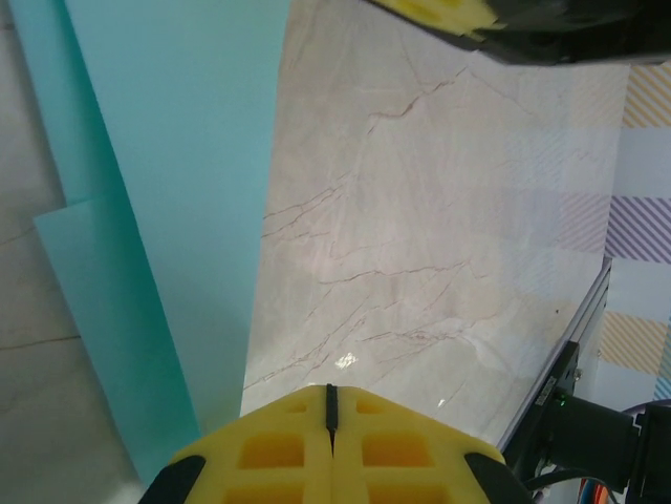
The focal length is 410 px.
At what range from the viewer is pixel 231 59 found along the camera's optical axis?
0.224 ft

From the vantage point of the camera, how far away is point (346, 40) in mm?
111

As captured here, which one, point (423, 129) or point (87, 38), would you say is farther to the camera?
point (423, 129)

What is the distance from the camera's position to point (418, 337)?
172 millimetres

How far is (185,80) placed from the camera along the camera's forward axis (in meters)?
0.063

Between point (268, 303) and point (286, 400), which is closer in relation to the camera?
point (286, 400)

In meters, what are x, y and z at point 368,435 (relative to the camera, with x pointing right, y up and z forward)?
(0.006, -0.030, 0.068)

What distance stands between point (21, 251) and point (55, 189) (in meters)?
0.011

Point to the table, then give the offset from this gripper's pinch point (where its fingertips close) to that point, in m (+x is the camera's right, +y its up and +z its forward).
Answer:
[419,242], offset (0.034, 0.040, 0.067)

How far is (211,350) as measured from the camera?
0.241 ft

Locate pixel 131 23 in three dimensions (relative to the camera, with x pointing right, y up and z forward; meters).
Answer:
(-0.028, 0.032, 0.057)

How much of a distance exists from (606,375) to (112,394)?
746mm

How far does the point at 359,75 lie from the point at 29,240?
0.091 metres

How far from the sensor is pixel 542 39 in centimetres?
7.7

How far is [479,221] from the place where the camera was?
200mm

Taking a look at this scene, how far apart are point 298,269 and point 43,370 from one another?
0.061 m

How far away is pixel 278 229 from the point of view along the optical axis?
0.343 ft

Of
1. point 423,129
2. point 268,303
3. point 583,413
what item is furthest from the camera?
point 583,413
